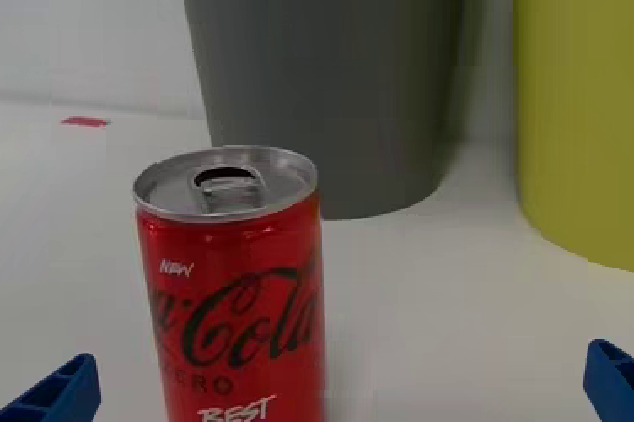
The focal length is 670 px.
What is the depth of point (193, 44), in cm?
40.5
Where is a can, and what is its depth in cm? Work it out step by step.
Pixel: (230, 324)
Endpoints: (155, 338), (323, 317)
Span in pixels = sqrt((323 - 155)^2 + (338 - 317)^2) = 169 px
True span: about 4.8 cm
Distance = focal length * true span / span in pixels = 670 * 4.8 / 169 = 19.0 cm
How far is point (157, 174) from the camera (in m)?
0.20
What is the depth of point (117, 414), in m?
0.25
